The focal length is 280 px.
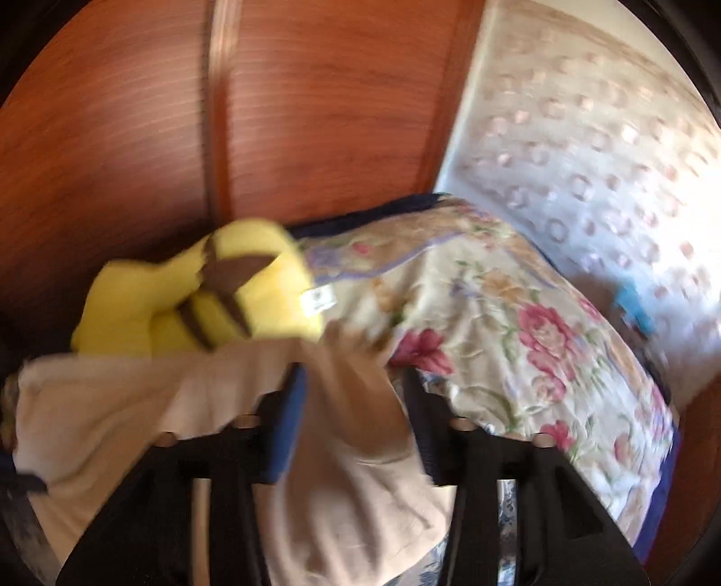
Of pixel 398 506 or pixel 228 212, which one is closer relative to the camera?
pixel 398 506

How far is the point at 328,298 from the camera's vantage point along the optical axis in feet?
1.336

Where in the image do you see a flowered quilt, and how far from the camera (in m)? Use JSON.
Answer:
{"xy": [517, 325], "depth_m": 0.642}

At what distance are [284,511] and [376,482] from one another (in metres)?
0.044

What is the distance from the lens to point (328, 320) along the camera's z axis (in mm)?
514

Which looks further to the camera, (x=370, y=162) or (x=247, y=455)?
(x=370, y=162)

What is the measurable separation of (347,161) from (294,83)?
10.57 inches

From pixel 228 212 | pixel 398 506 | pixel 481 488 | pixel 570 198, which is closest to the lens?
pixel 481 488

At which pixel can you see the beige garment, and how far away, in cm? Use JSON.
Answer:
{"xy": [315, 428], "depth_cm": 12.8}

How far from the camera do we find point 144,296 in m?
0.256

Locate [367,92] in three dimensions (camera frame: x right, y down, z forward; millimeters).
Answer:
(37, -507, 546)

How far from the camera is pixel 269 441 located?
0.231 feet

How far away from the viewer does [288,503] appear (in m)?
0.096

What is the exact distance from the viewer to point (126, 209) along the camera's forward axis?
1.351 ft

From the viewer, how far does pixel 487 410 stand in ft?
1.497

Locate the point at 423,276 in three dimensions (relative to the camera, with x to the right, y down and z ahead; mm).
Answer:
(170, -54, 654)

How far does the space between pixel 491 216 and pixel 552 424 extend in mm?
794

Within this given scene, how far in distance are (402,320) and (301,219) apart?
14.87 inches

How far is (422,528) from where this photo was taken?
0.315ft
